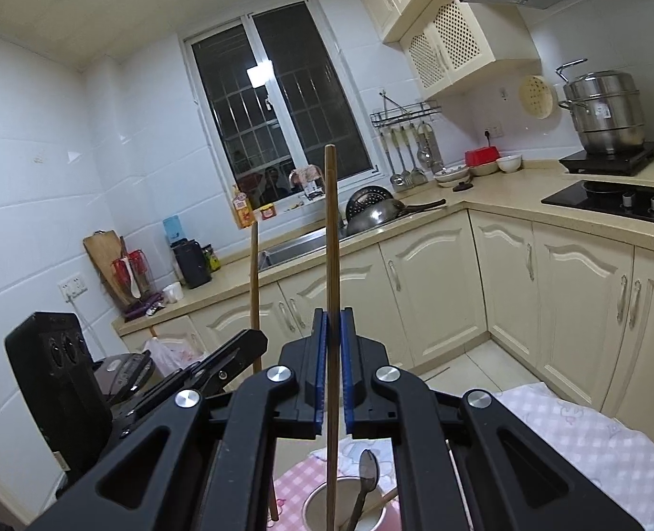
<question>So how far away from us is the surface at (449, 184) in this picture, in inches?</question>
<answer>~59.0 in</answer>
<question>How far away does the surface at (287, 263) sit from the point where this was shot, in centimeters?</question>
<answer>~121.9 cm</answer>
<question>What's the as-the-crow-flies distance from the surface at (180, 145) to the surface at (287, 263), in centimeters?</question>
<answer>~100.3 cm</answer>
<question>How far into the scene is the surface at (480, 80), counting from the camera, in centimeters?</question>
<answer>~116.2 cm</answer>
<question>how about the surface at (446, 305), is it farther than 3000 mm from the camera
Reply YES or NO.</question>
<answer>NO</answer>
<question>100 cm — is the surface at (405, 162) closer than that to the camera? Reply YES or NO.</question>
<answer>NO</answer>
